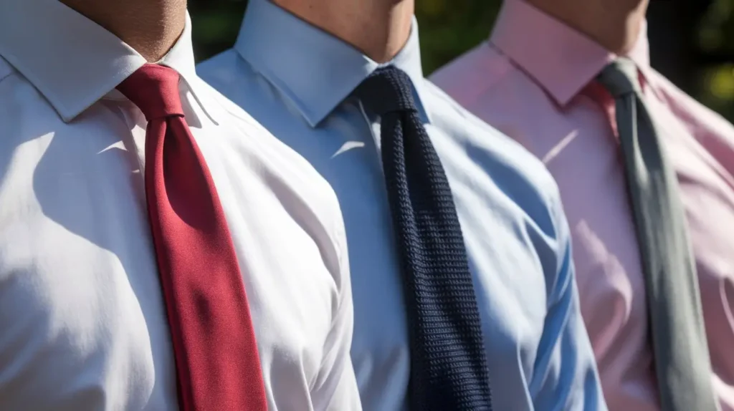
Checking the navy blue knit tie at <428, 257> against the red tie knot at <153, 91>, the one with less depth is the red tie knot.
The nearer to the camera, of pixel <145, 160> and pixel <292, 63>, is pixel <145, 160>.
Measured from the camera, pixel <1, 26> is four feet away.
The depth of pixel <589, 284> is five feet.
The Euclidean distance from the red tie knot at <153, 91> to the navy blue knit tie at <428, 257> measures one foot.
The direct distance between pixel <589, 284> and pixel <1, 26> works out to two feet.
